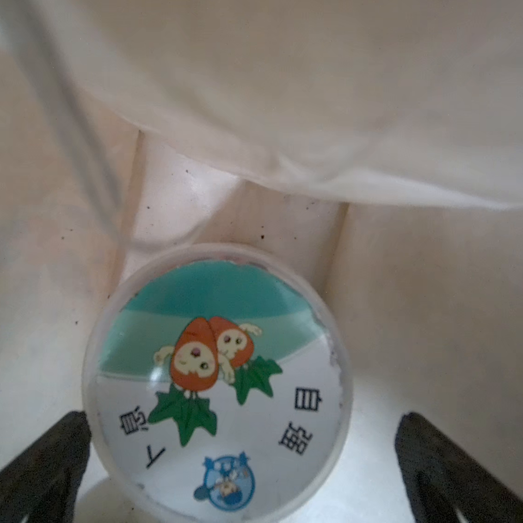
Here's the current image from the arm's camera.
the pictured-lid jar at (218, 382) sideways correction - Left by 0.7 cm.
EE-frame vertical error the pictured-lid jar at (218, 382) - Up by 1.0 cm.
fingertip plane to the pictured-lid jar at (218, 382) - 0.7 cm.
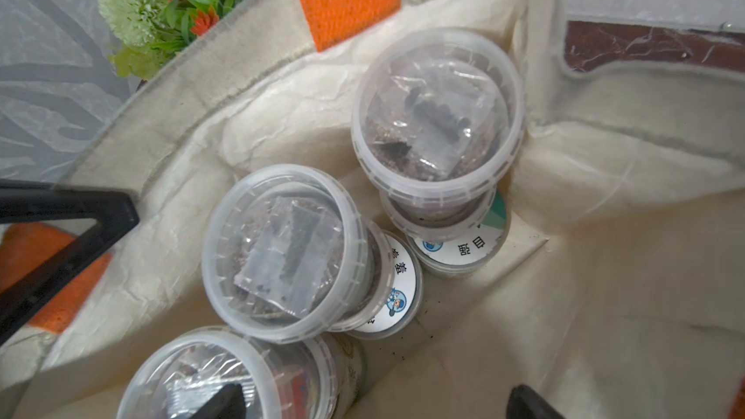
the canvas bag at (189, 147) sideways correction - Left by 9.3 cm.
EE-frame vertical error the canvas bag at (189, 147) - Up by 5.6 cm.
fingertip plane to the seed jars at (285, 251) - 4.4 cm.
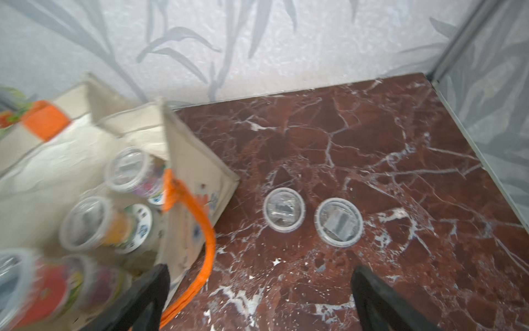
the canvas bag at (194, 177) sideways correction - Left by 8.5 cm.
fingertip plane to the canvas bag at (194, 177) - 14.8 cm.
